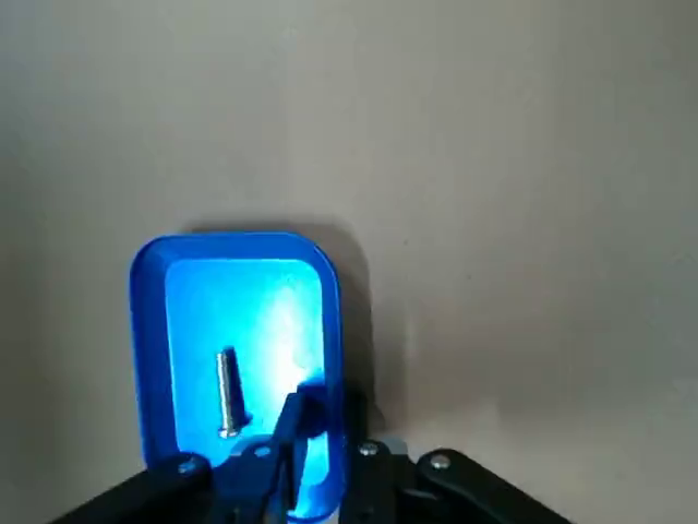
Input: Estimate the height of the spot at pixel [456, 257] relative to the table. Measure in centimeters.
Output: 0.0 centimeters.
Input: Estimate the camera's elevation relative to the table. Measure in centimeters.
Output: 14.3 centimeters.
